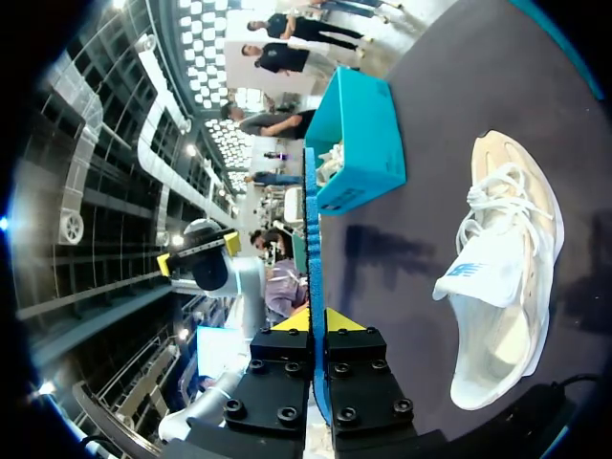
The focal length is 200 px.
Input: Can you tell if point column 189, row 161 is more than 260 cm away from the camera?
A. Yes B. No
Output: A
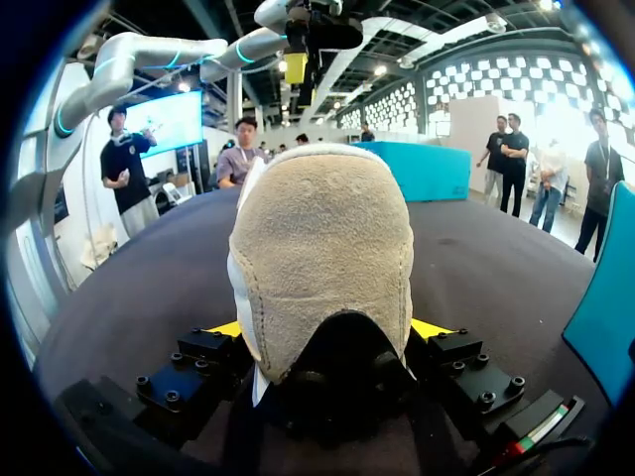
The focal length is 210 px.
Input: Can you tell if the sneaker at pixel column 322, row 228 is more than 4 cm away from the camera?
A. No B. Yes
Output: B
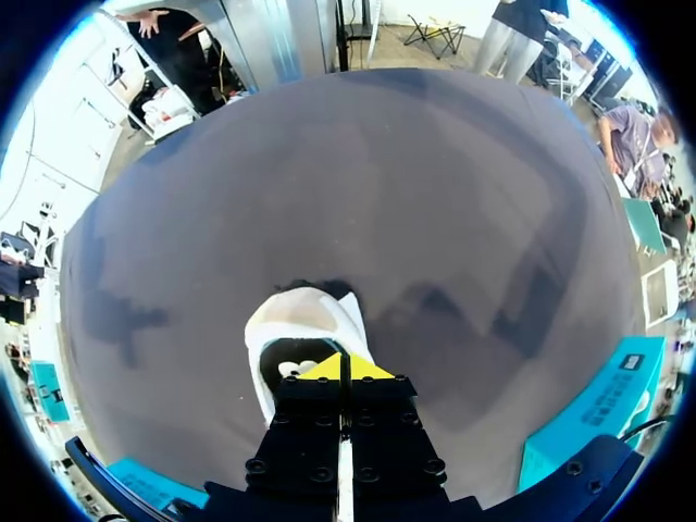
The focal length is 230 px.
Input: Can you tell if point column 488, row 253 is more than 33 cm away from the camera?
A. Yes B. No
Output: B
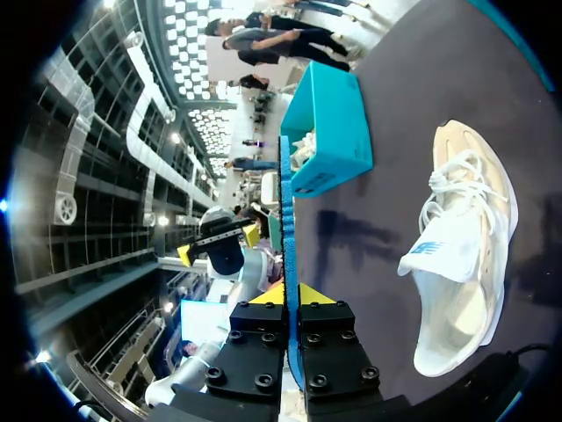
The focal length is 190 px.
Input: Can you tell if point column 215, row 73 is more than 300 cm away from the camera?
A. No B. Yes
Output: B
